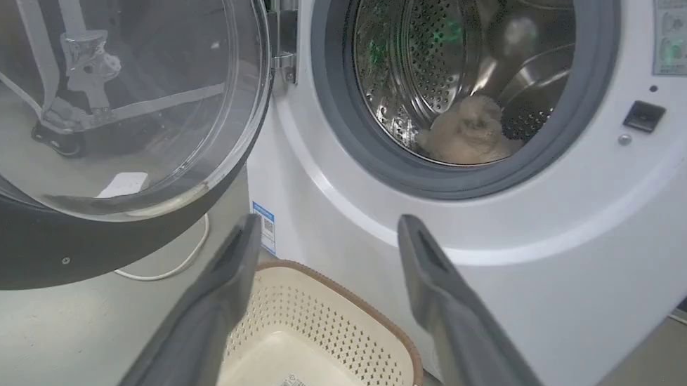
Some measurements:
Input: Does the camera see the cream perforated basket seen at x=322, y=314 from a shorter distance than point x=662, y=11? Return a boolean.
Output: false
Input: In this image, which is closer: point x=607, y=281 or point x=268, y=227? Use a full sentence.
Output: Of point x=607, y=281 and point x=268, y=227, the lower depth value goes to point x=607, y=281.
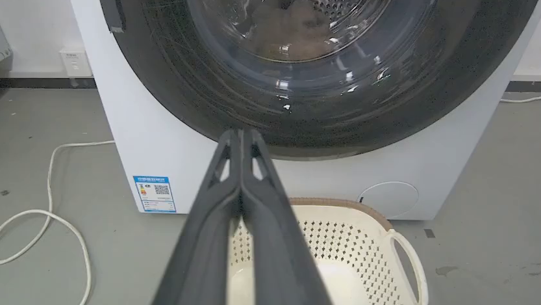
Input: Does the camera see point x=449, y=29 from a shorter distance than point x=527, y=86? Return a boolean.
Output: true
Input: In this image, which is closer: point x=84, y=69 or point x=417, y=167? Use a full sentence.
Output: Of point x=84, y=69 and point x=417, y=167, the lower depth value goes to point x=417, y=167.
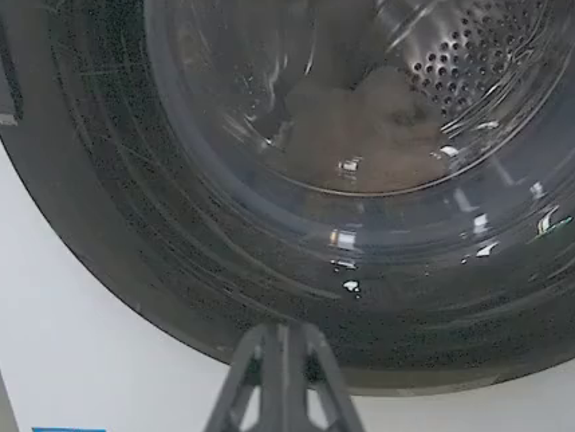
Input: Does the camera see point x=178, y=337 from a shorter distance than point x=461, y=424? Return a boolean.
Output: true
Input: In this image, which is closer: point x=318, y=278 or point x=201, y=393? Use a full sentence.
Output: Of point x=318, y=278 and point x=201, y=393, the lower depth value goes to point x=318, y=278.
